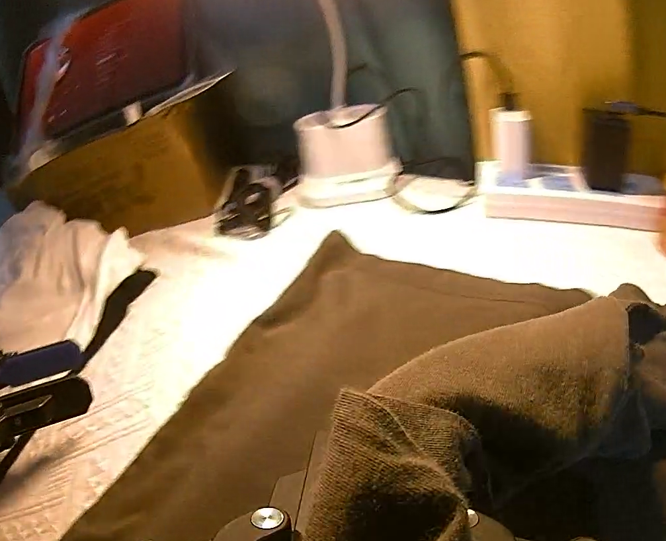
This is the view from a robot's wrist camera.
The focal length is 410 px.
| point 418,236 depth beyond point 532,524 | 0.20 m |
| point 149,468 distance from lens | 0.19 m |
| point 167,342 depth from viewpoint | 0.28 m |
| point 624,269 depth estimate | 0.25 m |
| point 620,43 / point 149,468 distance | 0.44 m |
| nearer of point 620,43 and point 188,478 | point 188,478 |
